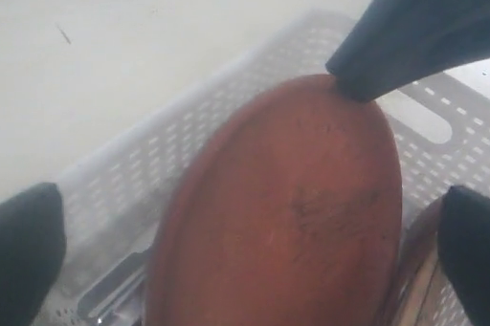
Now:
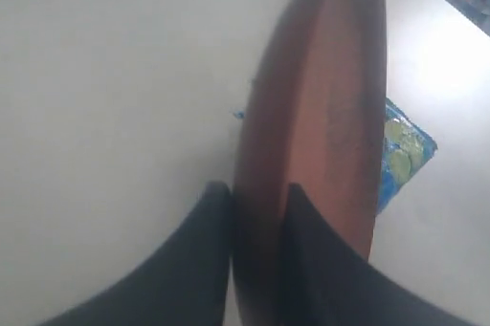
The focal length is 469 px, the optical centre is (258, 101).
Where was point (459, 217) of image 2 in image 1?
out of view
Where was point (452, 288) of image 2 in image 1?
out of view
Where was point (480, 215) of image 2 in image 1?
out of view
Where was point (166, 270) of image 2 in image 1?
on the gripper
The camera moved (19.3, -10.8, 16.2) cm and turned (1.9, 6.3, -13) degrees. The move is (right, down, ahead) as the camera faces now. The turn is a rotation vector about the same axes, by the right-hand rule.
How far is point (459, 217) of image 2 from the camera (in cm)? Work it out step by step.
In image 1: out of view, so can't triangulate
Estimated depth: about 41.7 cm
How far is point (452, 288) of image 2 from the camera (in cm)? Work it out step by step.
In image 1: out of view, so can't triangulate
Estimated depth: about 36.3 cm
